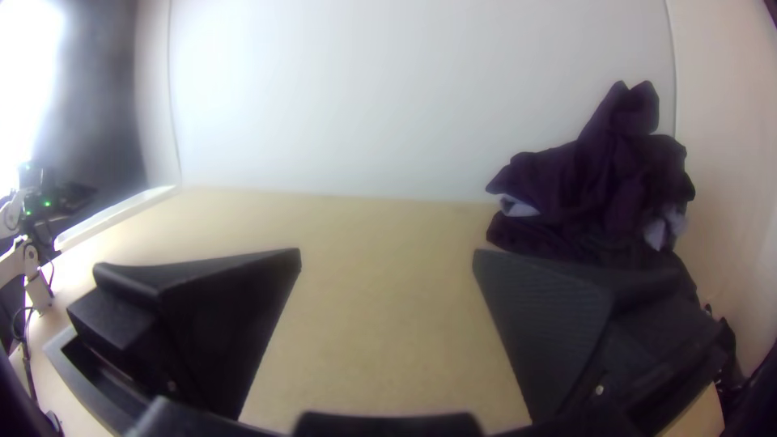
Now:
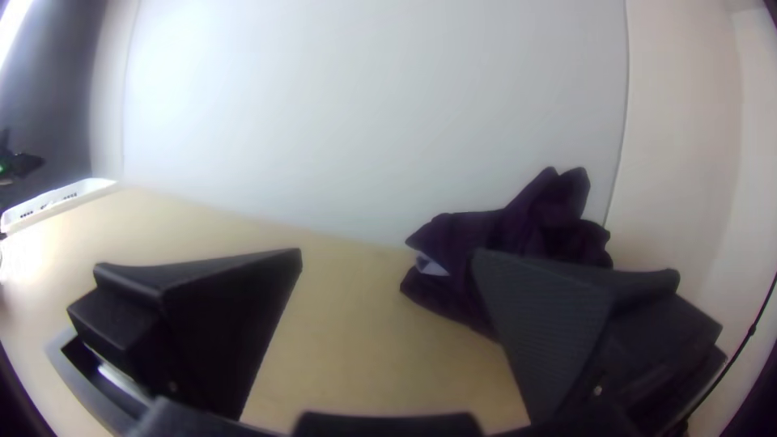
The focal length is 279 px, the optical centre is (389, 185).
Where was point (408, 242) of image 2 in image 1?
[489, 189]
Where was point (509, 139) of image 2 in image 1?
[569, 81]
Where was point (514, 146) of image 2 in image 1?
[575, 88]
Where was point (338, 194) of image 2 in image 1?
[409, 159]
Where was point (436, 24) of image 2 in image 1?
out of view
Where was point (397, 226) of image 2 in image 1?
[473, 184]
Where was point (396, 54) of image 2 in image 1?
[443, 13]
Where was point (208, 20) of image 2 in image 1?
[245, 18]
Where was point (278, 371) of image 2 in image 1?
[365, 334]
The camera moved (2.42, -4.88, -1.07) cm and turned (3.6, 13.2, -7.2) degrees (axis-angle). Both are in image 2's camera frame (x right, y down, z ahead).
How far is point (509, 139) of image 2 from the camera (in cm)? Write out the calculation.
In image 1: (569, 81)
Lens distortion: too large to triangulate
Estimated depth ≈ 61.8 cm
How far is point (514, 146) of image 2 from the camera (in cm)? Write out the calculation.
In image 1: (575, 88)
Lens distortion: too large to triangulate
Estimated depth ≈ 62.0 cm
